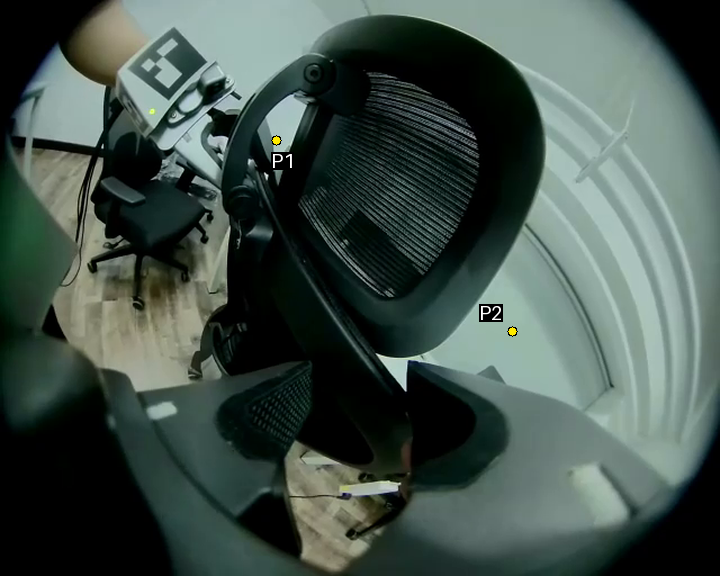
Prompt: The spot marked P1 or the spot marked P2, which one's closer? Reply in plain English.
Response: the spot marked P2

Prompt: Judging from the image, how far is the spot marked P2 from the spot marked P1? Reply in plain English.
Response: The distance is about 281.2 cm.

